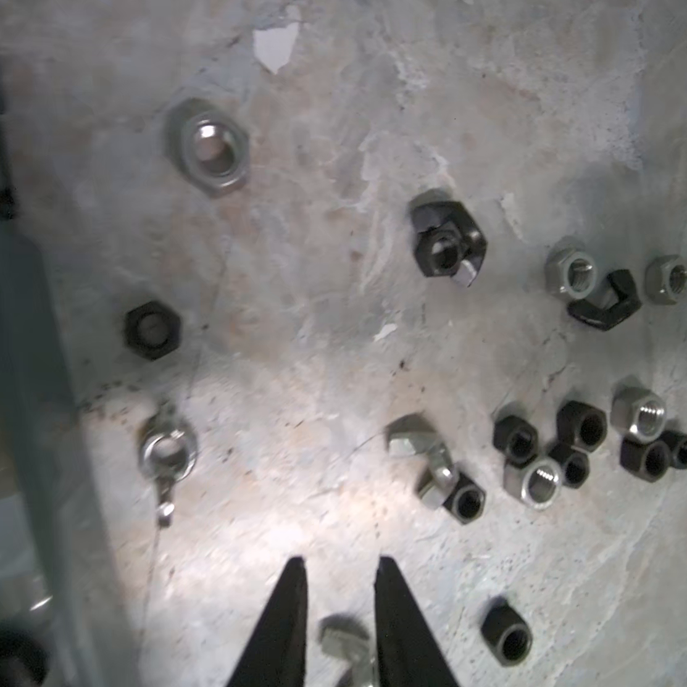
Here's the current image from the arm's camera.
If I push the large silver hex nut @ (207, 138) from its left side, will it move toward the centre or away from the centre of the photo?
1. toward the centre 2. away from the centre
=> 1
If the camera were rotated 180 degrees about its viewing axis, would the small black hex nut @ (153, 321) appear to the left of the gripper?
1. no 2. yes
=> 1
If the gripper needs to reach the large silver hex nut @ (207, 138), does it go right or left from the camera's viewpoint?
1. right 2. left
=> 2
